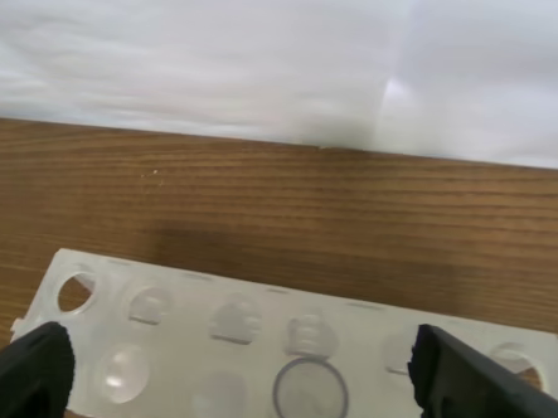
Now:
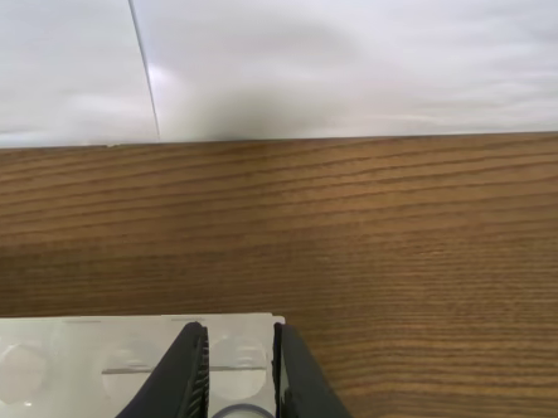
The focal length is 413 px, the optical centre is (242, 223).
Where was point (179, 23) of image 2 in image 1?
[438, 41]
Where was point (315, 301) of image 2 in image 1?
hidden
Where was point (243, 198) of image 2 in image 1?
[452, 216]
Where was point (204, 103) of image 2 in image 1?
[430, 119]
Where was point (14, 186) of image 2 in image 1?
[236, 173]
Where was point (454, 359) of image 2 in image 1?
out of view
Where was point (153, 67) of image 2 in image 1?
[392, 82]
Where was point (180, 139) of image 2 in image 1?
[392, 150]
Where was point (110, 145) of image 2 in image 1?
[322, 147]
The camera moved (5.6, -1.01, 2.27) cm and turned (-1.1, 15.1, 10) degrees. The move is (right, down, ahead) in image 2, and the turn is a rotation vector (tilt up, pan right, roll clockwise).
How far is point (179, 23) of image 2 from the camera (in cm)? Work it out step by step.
Match in image 1: (438, 41)
Lens distortion: small
Without the rotation = (438, 41) rotated by (1.1, -15.1, -10) degrees = (287, 25)
Disparity in x = 287 − 179 = 108 px
Pixels from centre = 287 − 242 = 45 px
Depth = (focal length × move right − pixels from centre × move ahead) / disparity = (413 × 5.6 − 45 × 2.27) / 108 = (2312.8 − 102.15) / 108 = 2210.65 / 108 = 20.5 cm
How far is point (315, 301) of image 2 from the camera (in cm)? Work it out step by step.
Match in image 1: hidden, so can't triangulate
Estimated depth ≈ 22.5 cm
